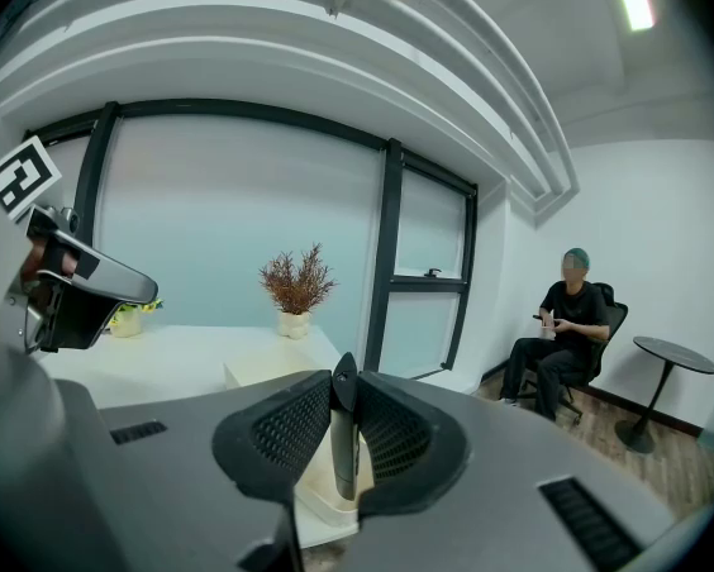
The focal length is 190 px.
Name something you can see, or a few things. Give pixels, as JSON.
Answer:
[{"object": "remote control", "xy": [344, 444]}]

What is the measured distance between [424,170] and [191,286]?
1545 mm

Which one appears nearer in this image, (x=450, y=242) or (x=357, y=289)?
(x=357, y=289)

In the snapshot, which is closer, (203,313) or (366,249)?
(203,313)

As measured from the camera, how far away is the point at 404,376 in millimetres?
1461

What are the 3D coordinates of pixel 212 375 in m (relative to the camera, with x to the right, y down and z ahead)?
(-0.297, 0.188, 0.315)

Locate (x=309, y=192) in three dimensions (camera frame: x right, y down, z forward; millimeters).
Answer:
(-251, -498, 937)

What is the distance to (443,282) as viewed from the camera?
4.523 feet

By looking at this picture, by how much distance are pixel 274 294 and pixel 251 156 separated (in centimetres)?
77.3

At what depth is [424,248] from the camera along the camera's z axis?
1336 mm

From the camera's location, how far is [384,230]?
1.08 metres

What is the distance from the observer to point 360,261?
44.63 inches

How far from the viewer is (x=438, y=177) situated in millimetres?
1211

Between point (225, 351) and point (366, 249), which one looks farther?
point (366, 249)

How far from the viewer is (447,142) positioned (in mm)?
922

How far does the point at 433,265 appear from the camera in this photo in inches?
55.12

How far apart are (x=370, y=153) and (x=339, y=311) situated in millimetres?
1003

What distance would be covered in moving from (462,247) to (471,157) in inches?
28.59
